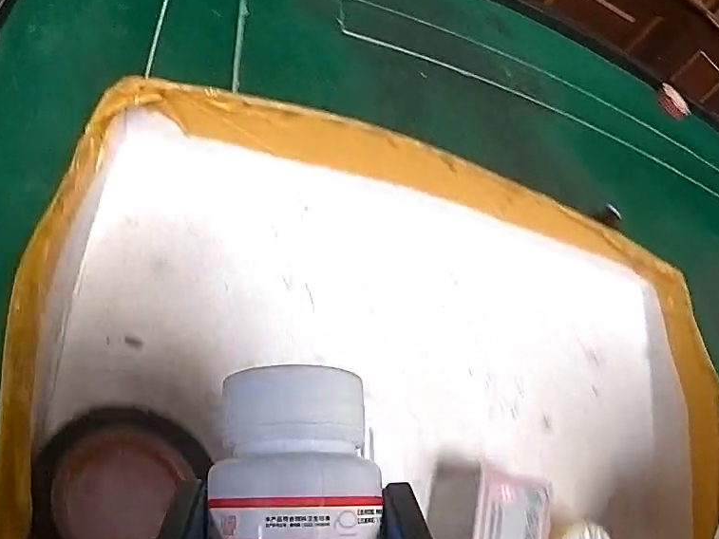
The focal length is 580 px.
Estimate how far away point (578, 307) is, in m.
0.268
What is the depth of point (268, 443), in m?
0.106
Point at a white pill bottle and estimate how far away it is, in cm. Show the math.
Location: (297, 511)
Opposite edges: (208, 526), (382, 526)
Size in pixels = 382 − 208 = 174 px
Actual size ≈ 3.2 cm
Depth = focal length × actual size ÷ size in pixels = 580 × 3.2 ÷ 174 = 10.7 cm
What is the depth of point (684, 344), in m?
0.248
